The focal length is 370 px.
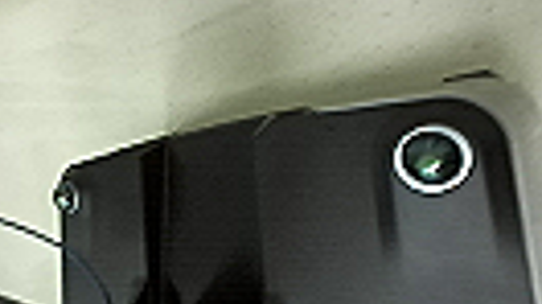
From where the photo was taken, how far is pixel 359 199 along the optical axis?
330 mm

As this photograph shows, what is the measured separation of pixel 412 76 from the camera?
1.896ft

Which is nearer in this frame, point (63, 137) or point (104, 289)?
point (104, 289)

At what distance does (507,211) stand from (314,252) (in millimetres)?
155

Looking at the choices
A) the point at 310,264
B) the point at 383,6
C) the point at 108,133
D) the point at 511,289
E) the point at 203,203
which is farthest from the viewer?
the point at 108,133

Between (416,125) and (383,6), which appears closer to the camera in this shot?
(416,125)

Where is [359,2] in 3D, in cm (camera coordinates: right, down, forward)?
(14.0, -24.0, 61.2)

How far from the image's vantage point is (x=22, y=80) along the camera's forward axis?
1.150 m

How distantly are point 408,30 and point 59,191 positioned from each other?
60.6cm

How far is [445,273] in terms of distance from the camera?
296 mm

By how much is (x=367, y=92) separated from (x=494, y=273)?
0.376m

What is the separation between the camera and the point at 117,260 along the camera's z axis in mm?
506

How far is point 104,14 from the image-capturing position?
3.014ft

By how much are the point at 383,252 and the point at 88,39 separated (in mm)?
946

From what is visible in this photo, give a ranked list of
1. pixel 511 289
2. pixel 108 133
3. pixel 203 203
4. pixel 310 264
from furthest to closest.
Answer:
1. pixel 108 133
2. pixel 203 203
3. pixel 310 264
4. pixel 511 289

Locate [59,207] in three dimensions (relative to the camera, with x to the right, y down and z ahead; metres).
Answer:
(-0.350, 0.092, 0.587)

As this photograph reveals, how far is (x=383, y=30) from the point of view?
59.6cm

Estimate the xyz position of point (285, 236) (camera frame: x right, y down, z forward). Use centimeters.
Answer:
(1.4, 8.3, 36.6)

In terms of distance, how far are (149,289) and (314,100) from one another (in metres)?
0.401

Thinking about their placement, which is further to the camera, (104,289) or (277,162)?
(104,289)

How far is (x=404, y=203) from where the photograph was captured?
310 mm

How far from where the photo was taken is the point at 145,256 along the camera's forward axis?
493mm

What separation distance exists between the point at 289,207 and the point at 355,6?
40.0 cm
